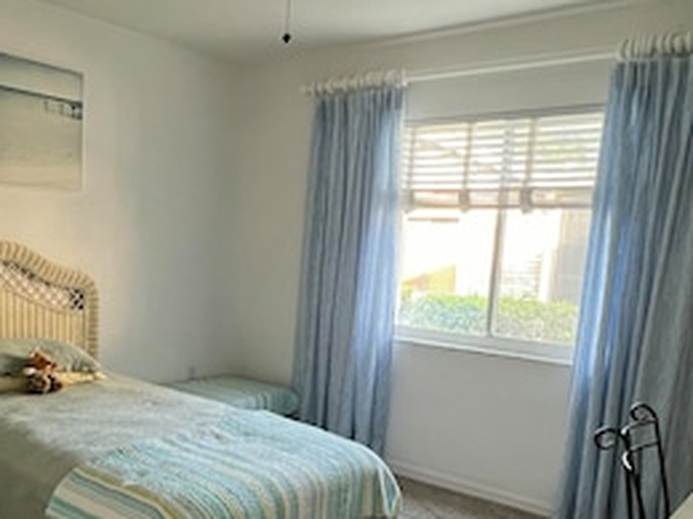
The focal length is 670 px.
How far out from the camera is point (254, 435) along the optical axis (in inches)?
97.2

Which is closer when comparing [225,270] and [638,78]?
[638,78]

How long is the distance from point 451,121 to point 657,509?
2267 millimetres

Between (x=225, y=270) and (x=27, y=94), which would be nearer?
(x=27, y=94)

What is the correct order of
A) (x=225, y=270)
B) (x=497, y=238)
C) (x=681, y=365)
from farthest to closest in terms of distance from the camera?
(x=225, y=270) > (x=497, y=238) > (x=681, y=365)

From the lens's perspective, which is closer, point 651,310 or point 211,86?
point 651,310

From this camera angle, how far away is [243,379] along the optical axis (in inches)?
180

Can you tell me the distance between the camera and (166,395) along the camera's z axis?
3.01m

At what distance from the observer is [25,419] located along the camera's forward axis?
2411 mm

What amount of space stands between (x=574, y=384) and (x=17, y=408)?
2653mm

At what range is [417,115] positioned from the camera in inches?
163

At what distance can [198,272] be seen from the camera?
4559mm

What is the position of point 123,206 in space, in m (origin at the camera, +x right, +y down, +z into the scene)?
(-1.40, -0.31, 3.99)

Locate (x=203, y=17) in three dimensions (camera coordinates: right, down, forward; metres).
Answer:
(-0.82, -1.30, 3.74)

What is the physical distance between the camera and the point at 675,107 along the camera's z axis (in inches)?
132

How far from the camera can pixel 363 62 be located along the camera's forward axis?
4275mm

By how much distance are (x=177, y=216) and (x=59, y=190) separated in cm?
92

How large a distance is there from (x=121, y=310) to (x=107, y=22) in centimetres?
168

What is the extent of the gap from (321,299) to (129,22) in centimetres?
199

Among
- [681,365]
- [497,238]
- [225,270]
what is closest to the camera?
[681,365]

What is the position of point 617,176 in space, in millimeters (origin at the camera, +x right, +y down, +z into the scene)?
(1227, -354, 3476)

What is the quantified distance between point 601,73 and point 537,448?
1.94 m

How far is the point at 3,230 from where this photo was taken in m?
3.33
